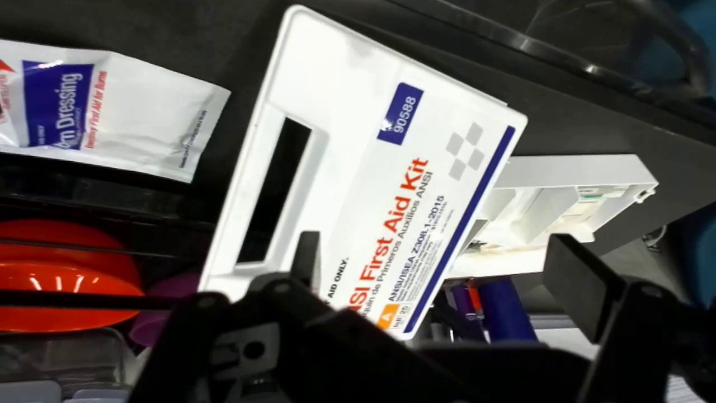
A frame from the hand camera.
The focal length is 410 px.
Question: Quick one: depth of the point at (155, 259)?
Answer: 14.6 in

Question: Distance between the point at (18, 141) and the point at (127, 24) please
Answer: 4.2 in

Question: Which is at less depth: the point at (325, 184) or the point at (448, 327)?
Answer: The point at (325, 184)

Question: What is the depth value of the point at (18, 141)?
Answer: 10.2 in

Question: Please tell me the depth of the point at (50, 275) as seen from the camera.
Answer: 10.7 in

